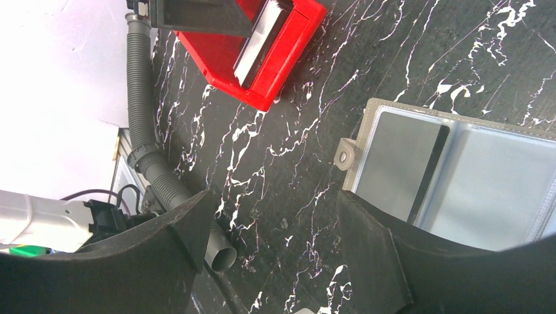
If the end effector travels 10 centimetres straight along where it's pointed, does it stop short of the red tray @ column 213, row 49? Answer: yep
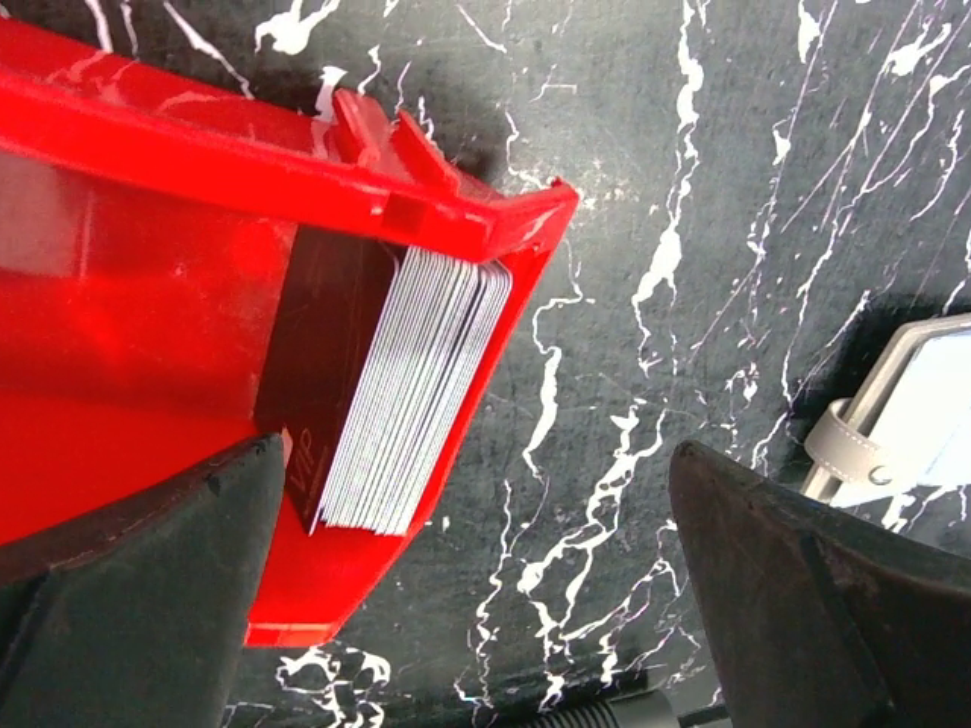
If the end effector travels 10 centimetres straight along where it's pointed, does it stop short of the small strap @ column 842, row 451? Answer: nope
